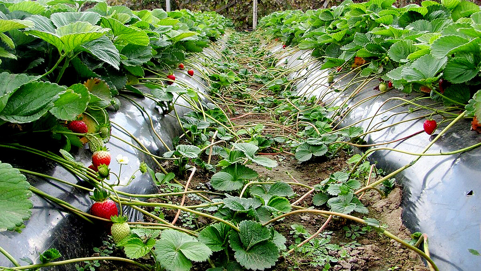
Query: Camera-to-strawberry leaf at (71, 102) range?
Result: 80.7 centimeters
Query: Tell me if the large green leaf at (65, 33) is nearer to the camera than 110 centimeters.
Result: yes
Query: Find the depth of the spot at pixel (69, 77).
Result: 100.1 centimeters
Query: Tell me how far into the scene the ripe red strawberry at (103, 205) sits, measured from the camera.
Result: 80.1 centimeters
